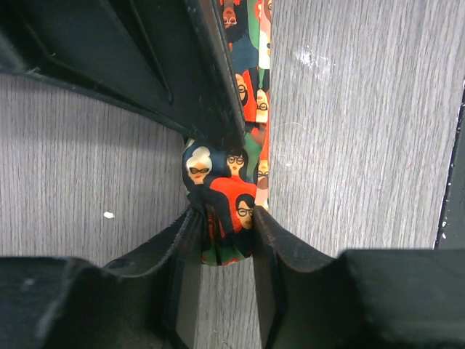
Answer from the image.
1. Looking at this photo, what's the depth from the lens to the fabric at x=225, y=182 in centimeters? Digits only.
12.7
